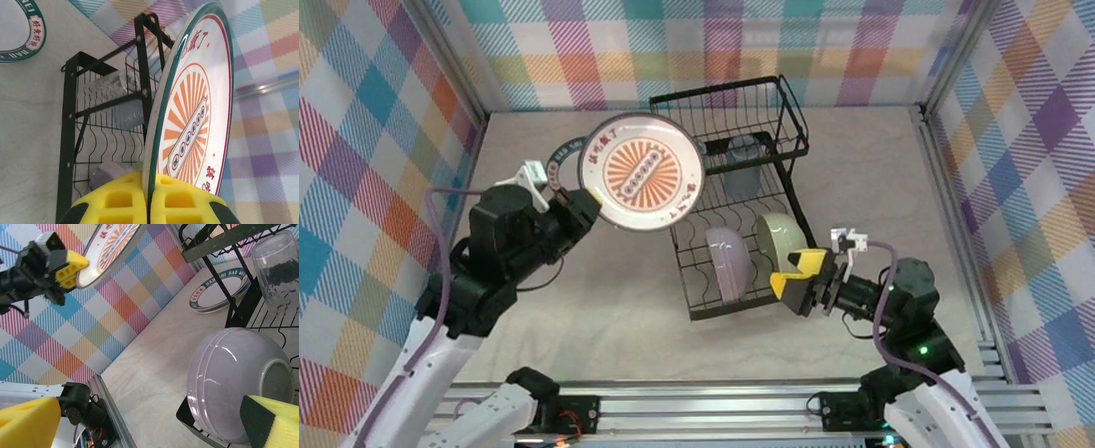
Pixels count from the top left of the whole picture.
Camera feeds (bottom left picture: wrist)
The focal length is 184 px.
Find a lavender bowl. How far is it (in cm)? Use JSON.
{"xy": [228, 382], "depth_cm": 19.5}
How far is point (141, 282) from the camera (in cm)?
84.2
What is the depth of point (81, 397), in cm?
47.3
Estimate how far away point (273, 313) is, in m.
0.371
